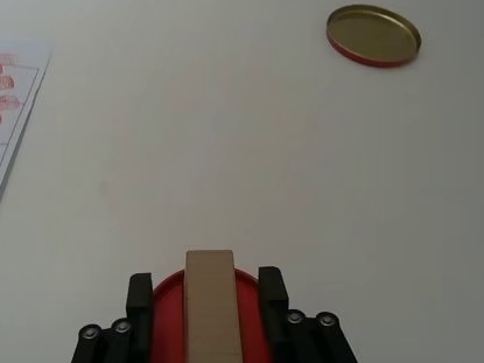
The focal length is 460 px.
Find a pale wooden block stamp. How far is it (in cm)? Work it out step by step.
Location: (209, 327)
Opposite edges: (186, 316), (238, 314)
Apparent size = sqrt((238 - 186)^2 + (316 - 314)^2) = 52 px
Real size: about 1.6 cm
Distance from the camera = focal length * real size / apparent size = 460 * 1.6 / 52 = 14.2 cm
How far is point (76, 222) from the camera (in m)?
0.25
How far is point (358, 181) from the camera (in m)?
0.27
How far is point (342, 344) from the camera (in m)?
0.13
